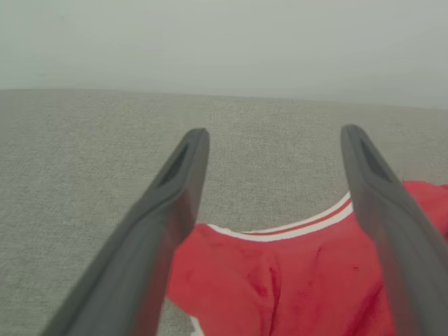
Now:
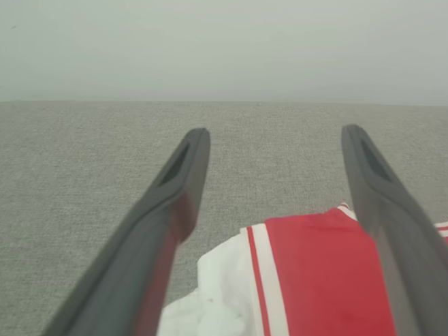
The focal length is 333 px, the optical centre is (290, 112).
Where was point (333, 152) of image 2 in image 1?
hidden
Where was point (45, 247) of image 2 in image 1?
[96, 226]
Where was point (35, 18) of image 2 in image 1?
[81, 10]
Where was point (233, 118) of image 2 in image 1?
[269, 113]
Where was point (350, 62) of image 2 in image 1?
[384, 63]
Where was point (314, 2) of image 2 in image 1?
[350, 2]
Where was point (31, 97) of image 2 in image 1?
[73, 86]
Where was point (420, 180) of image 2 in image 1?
out of view
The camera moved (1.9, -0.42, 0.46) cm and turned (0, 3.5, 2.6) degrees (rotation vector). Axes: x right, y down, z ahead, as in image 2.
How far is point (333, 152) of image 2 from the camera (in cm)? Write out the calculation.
Match in image 1: hidden, so can't triangulate
Estimated depth ~ 35.9 cm
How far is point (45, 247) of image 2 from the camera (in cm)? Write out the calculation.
Match in image 1: (96, 226)
Lens distortion: too large to triangulate
Estimated depth ~ 23.2 cm
